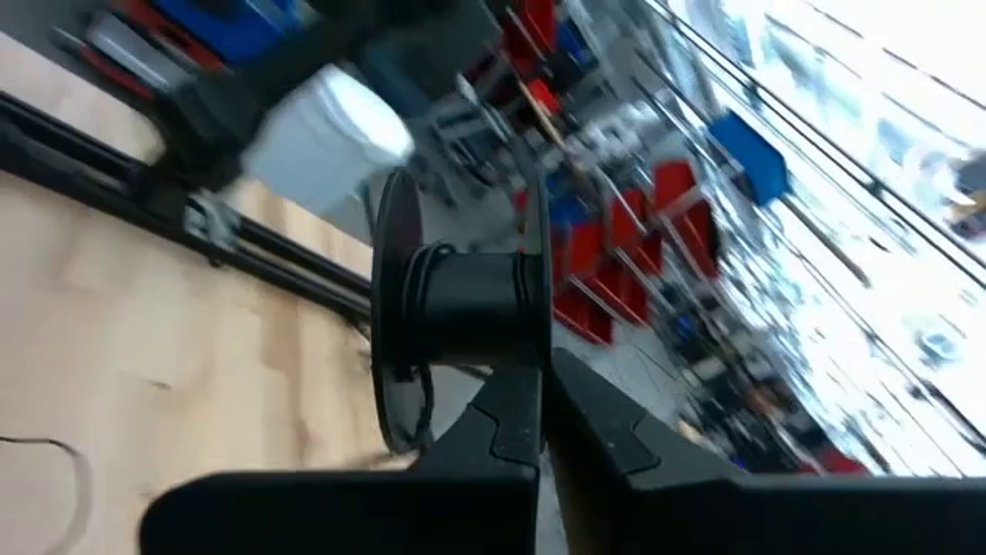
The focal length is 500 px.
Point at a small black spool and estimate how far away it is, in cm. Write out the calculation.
Position in the image: (459, 301)
Edges: (372, 315), (550, 315)
Apparent size = 550 - 372 = 178 px
Real size ≈ 4.1 cm
Depth = focal length · real size / apparent size = 500 · 4.1 / 178 = 11.5 cm
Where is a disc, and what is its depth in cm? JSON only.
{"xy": [398, 392], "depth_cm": 12.0}
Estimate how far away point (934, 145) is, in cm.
341.6
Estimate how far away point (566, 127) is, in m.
3.97
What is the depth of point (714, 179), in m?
3.05
